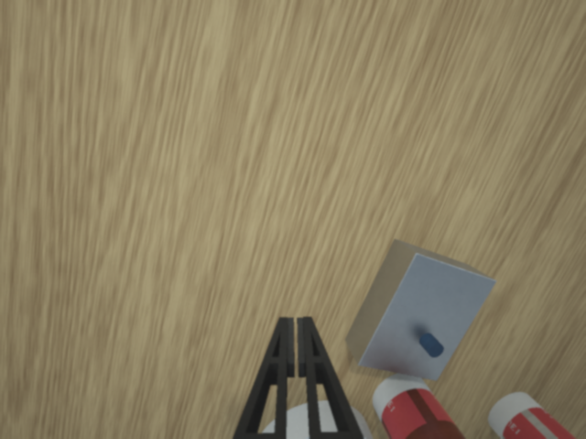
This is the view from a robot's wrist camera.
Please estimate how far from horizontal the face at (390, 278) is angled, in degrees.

90 degrees.

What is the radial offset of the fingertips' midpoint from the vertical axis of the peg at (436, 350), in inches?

4 inches.

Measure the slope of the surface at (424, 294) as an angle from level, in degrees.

0 degrees.

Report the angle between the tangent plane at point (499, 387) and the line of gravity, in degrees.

90 degrees.

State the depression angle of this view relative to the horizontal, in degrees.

70 degrees.

